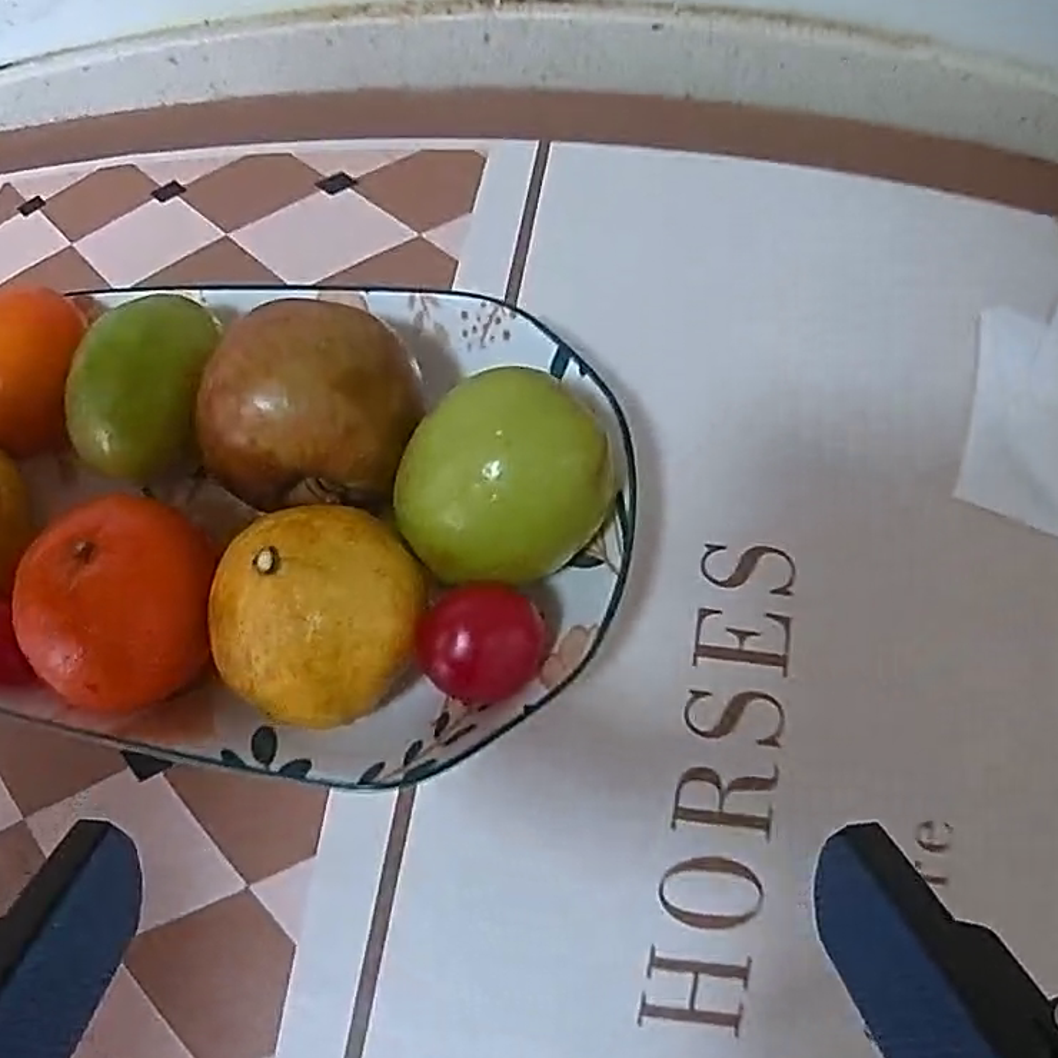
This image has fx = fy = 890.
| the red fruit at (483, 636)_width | 3.1 centimeters. |
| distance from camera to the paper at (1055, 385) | 23.7 centimeters. |
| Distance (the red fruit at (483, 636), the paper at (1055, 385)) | 20.3 centimeters. |
